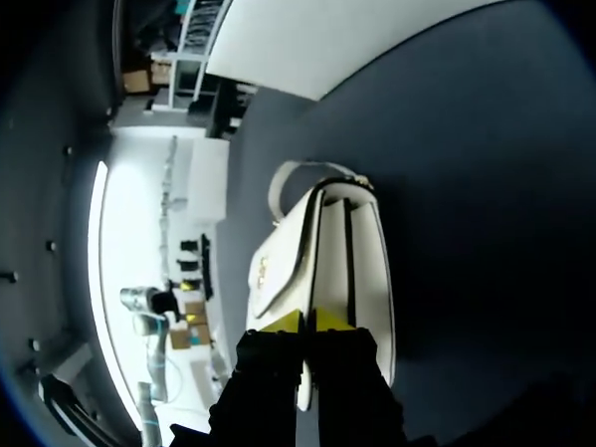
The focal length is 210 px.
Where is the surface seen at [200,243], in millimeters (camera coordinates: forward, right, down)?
(1993, -999, 198)

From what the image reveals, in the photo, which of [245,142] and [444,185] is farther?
[245,142]

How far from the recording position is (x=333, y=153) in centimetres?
21.6

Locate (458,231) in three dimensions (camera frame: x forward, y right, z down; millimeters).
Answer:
(104, 99, 4)

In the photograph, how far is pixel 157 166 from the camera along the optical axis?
2738 mm

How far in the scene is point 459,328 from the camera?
0.094 m

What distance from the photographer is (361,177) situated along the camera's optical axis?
0.548 ft

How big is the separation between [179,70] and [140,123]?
1.097 metres

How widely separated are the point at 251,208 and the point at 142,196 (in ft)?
10.236

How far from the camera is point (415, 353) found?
0.118 m

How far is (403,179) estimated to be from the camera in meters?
0.142

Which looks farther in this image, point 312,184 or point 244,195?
point 244,195

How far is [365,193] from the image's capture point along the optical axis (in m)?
0.136

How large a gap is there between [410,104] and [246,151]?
1.539 ft

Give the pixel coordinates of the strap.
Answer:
(273, 193)

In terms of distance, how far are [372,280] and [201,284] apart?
248.7cm

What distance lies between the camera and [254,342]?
0.077 m

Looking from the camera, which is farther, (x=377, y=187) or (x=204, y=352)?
(x=204, y=352)
